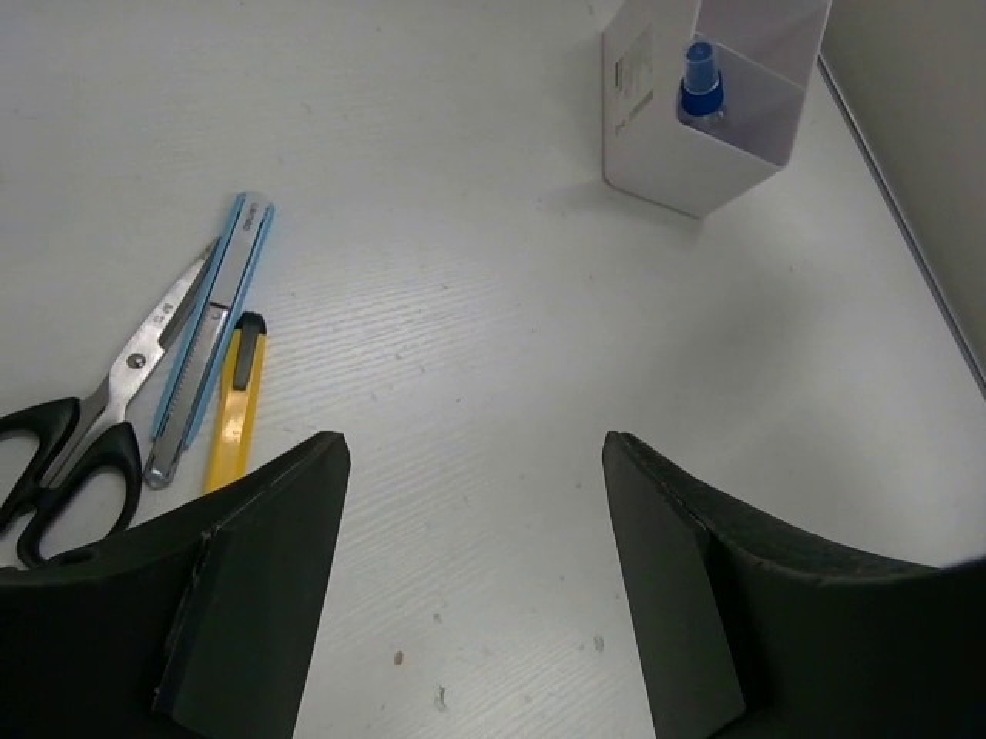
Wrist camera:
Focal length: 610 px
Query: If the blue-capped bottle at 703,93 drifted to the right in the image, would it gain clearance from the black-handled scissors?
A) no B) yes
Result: B)
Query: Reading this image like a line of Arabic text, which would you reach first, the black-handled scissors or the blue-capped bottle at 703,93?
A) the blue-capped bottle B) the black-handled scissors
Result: A)
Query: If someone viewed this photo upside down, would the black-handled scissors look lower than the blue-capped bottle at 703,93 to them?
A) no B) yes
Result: A)
